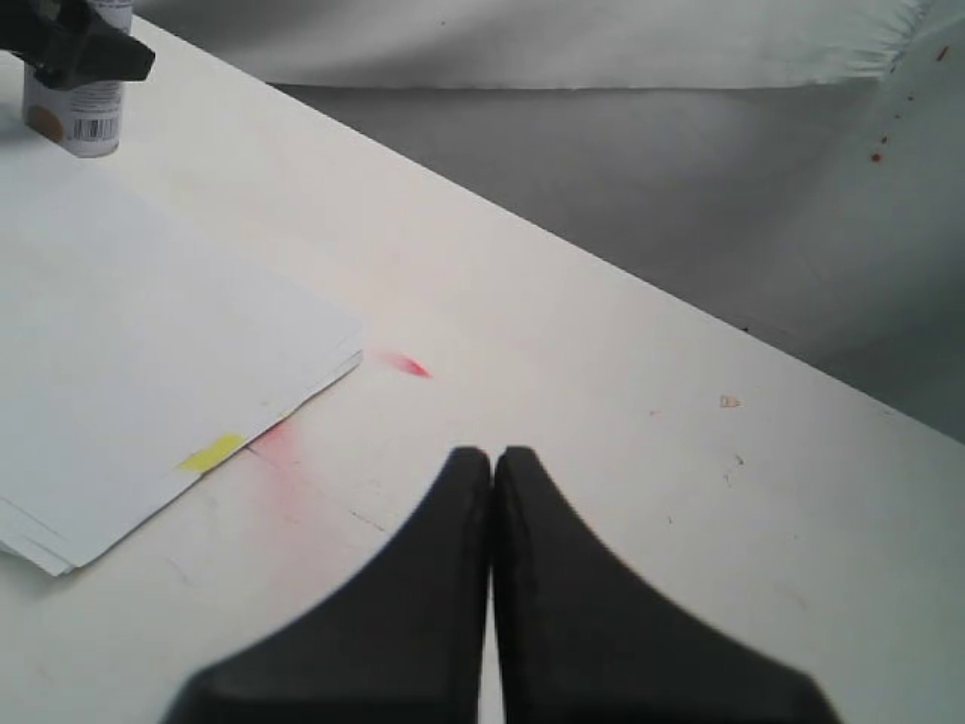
does the paper at (156,350) fall within 9.3in of gripper tips Answer: No.
